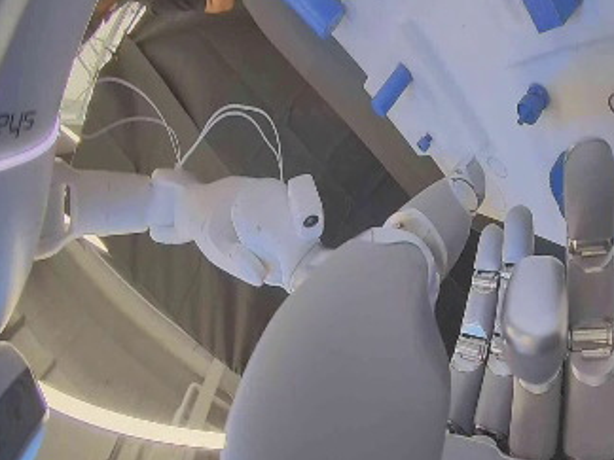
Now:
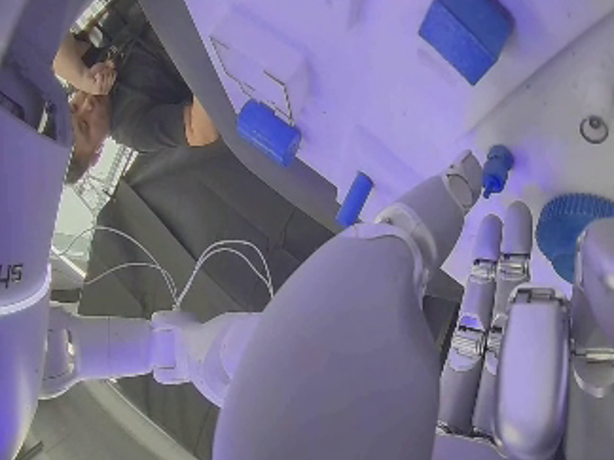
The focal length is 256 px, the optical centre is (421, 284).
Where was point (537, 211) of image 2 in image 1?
[556, 150]
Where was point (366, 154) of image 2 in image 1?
[412, 50]
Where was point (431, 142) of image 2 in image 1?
[480, 60]
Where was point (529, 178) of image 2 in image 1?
[558, 121]
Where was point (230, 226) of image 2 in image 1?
[234, 92]
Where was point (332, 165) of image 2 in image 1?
[370, 51]
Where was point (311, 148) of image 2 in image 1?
[352, 28]
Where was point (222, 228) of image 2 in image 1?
[226, 93]
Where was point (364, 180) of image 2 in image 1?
[404, 73]
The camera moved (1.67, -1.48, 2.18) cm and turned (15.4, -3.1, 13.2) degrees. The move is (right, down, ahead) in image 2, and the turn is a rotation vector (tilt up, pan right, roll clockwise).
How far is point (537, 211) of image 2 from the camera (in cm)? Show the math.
Match in image 1: (556, 150)
Lens distortion: too large to triangulate
Depth ≈ 12.8 cm
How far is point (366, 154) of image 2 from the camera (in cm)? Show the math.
Match in image 1: (412, 50)
Lens distortion: too large to triangulate
Depth ≈ 18.0 cm
